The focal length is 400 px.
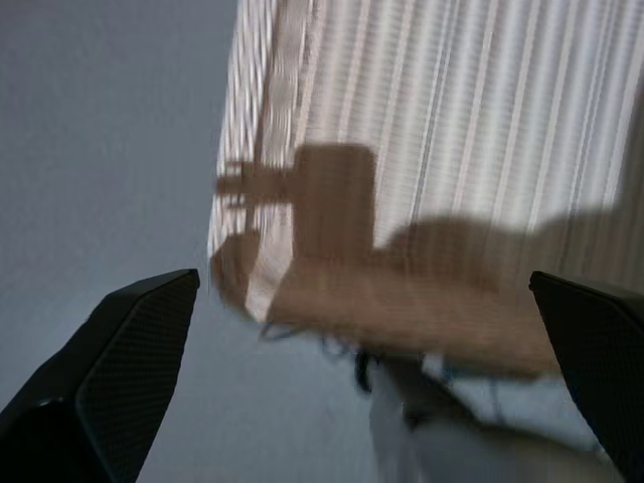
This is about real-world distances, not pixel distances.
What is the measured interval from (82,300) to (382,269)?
50.3cm

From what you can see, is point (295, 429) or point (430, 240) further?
point (295, 429)

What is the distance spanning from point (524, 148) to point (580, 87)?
0.054 metres

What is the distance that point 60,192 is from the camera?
575 mm

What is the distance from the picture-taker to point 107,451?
0.069m

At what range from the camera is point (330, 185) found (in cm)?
27.0

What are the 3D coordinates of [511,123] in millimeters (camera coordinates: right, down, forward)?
(126, -80, 259)

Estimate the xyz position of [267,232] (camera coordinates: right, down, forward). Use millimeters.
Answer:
(-37, -8, 273)

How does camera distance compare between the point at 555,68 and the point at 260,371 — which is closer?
the point at 555,68

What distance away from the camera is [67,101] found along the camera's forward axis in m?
0.574

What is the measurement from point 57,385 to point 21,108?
2.256 feet

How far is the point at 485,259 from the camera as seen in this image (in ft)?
0.882

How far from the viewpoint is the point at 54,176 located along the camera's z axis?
575 mm

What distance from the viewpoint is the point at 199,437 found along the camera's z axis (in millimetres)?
575

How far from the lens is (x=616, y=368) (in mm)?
77

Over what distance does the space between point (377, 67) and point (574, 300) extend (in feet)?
0.704

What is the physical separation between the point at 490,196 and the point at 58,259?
0.593 meters

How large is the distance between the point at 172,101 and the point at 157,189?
13.0cm

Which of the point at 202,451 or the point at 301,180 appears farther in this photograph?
the point at 202,451

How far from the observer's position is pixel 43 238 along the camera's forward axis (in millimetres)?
578

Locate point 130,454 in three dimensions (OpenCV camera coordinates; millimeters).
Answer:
(-38, 41, 77)
